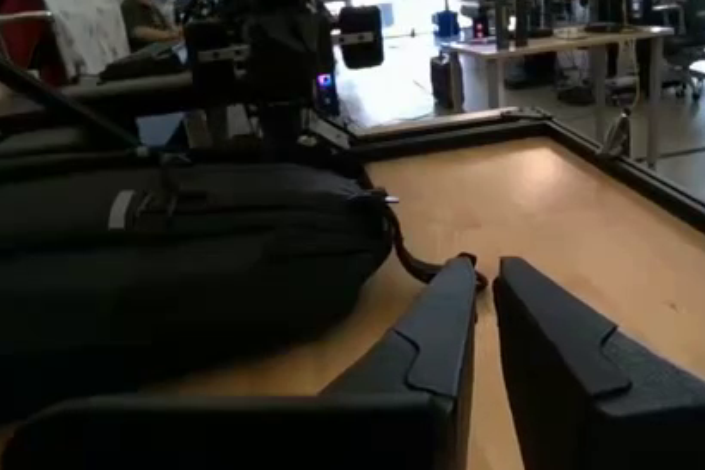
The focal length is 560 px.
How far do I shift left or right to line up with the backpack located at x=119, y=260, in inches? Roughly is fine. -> 8 inches to the left
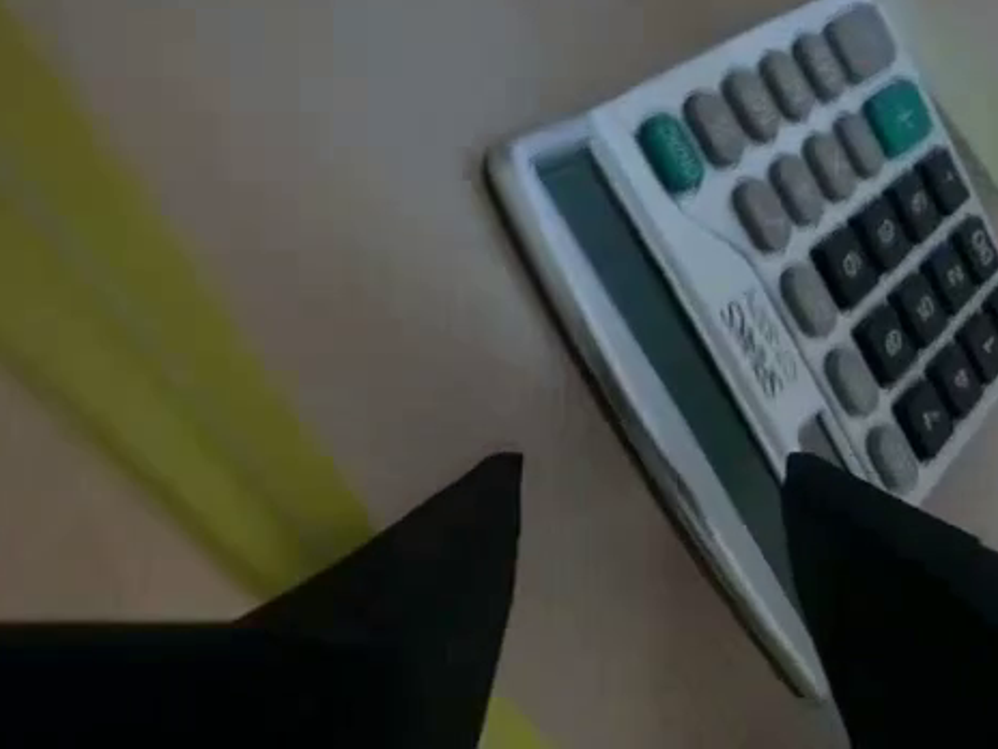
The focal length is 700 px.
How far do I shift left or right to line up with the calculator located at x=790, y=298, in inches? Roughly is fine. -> 2 inches to the right
